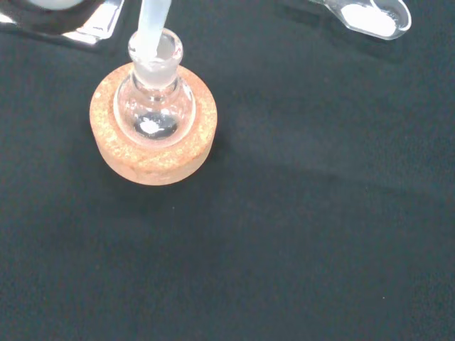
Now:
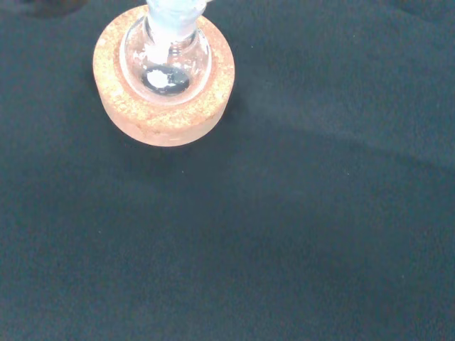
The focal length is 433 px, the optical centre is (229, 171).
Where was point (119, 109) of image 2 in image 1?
[114, 153]
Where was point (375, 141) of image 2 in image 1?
[350, 172]
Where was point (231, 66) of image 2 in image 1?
[213, 111]
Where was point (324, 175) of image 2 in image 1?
[304, 205]
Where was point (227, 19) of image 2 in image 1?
[210, 70]
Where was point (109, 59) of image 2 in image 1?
[104, 110]
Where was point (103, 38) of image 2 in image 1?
[98, 91]
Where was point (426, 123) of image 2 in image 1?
[396, 155]
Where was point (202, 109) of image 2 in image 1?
[189, 149]
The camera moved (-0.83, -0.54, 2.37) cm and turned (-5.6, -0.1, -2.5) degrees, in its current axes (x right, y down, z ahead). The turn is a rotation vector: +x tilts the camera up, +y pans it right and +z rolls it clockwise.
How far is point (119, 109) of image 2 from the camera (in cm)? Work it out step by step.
Same point in image 1: (114, 153)
Lens distortion: small
Corrected for the turn = (114, 153) rotated by (5.6, 0.1, 2.5) degrees = (116, 105)
Parallax in y = 105 - 109 = -4 px, too small to triangulate
Depth ≈ 23.2 cm
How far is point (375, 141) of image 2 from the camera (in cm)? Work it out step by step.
Same point in image 1: (350, 172)
Lens distortion: small
Corrected for the turn = (350, 172) rotated by (5.6, 0.1, 2.5) degrees = (352, 135)
Parallax in x = 352 - 375 = -23 px
Pixels from centre = 352 - 229 = 123 px
Depth = (focal length * move right - pixels from centre * move ahead) / parallax = (433 * (-0.83) - 123 * 2.37) / (-23) = (-359.39 - 291.51) / (-23) = -650.9 / (-23) = 28.3 cm
